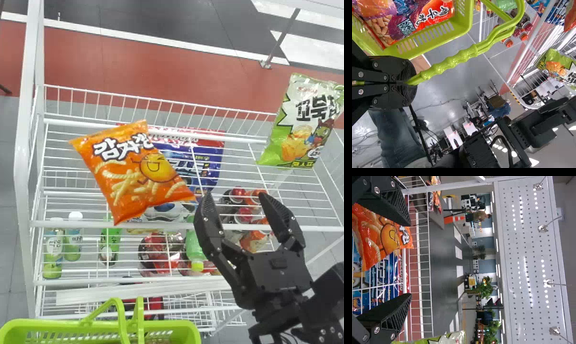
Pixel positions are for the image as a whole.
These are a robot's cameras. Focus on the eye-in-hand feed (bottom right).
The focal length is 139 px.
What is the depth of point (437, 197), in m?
1.432
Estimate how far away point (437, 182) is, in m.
1.459
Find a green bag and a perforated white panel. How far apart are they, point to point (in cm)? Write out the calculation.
Green bag: pixel (454, 338), depth ≈ 44.5 cm
Perforated white panel: pixel (530, 264), depth ≈ 44.6 cm
Gap in the image plane ≈ 34.7 cm
Depth gap = 44.6 − 44.5 = 0.1 cm
Straight-line distance = √(gap in the image plane² + depth gap²) = √(34.7² + 0.1²) = 34.7 cm
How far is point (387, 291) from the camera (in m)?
0.471
